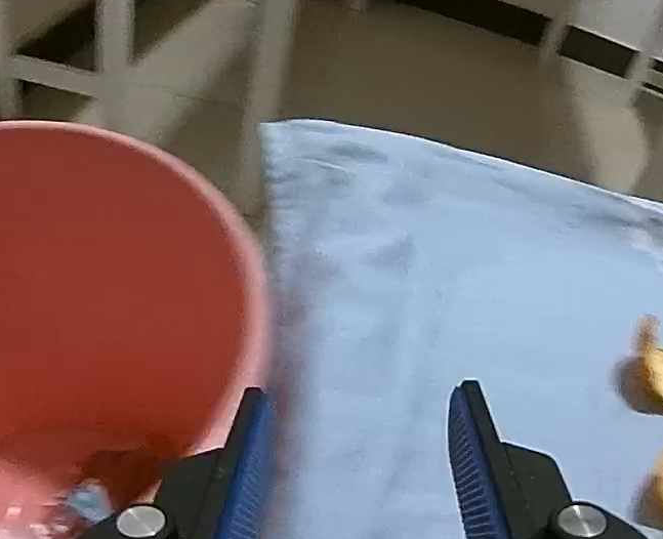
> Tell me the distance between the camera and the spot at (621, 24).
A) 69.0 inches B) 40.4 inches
A
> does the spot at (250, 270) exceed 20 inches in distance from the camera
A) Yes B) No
B
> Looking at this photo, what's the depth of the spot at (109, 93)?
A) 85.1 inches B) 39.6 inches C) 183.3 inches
B
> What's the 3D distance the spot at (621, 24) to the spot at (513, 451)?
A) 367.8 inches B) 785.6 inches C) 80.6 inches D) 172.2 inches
C
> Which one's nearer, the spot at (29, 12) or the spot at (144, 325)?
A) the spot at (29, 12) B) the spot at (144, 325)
B
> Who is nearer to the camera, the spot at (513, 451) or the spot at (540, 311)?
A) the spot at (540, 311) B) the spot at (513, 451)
B
